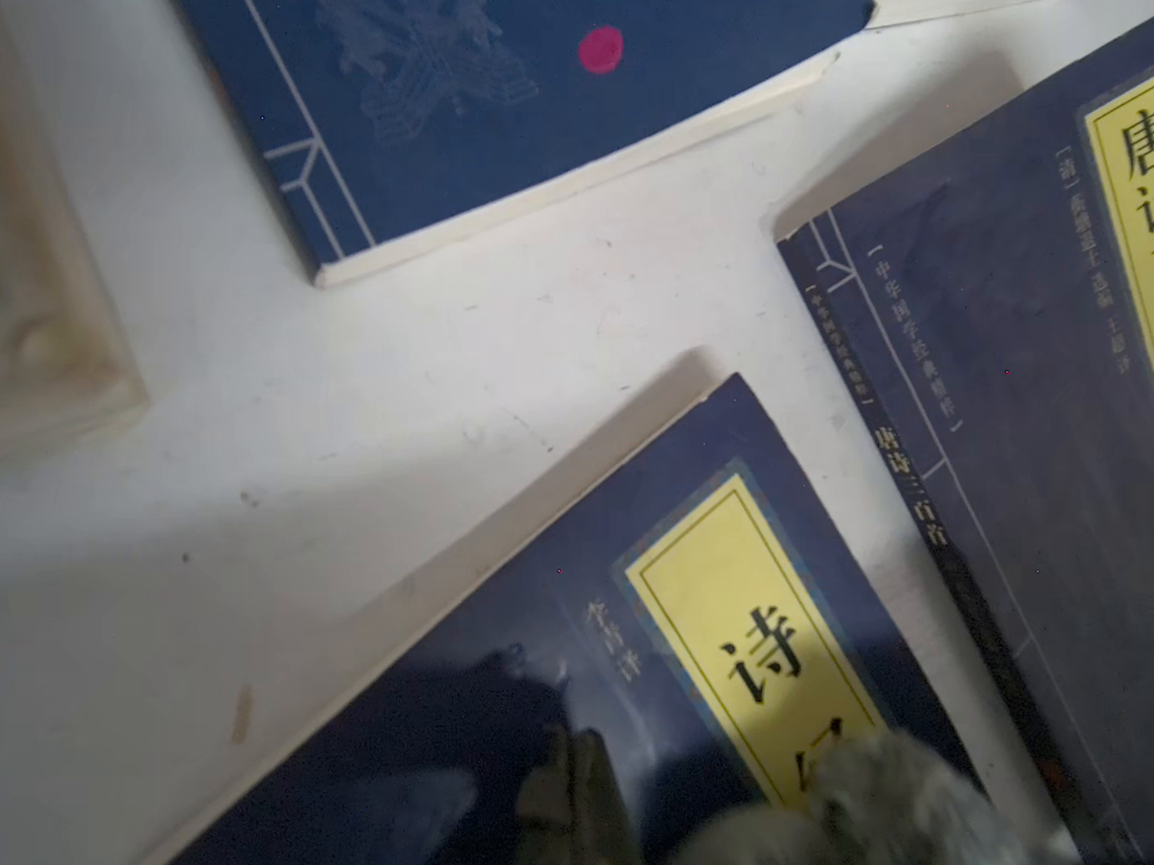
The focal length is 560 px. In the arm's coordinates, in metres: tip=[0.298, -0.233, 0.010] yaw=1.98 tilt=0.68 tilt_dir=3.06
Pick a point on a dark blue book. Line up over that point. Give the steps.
Dark blue book: at (1049, 299)
Where the gripper would land: (542, 734)
Offset right in the picture ≈ 0.137 m
Offset up in the picture ≈ 0.093 m
Picture right, in the arm's axes = (cos(yaw), sin(yaw)) = (cos(1.98), sin(1.98)) = (-0.398, 0.917)
Picture up, in the arm's axes = (-sin(yaw), cos(yaw)) = (-0.917, -0.398)
Move = offset right × picture right + offset up × picture up = 0.137 × (-0.398, 0.917) + 0.093 × (-0.917, -0.398) = (-0.140, 0.089) m
New position = tip + move = (0.298, -0.233) + (-0.140, 0.089) = (0.158, -0.144) m
Length of the move = √((-0.140)² + 0.089²) = 0.166 m
Lined up before moving (within 0.02 m)? 0.166 ≥ 0.02, so no
